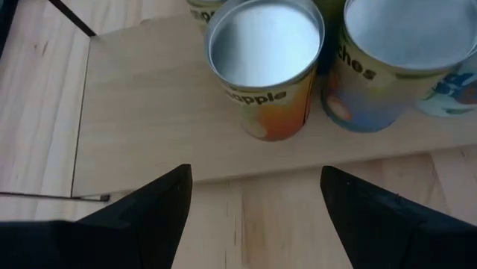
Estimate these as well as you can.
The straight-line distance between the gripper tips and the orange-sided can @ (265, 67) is 0.057 meters.
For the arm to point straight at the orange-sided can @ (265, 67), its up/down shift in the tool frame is 0.046 meters up.
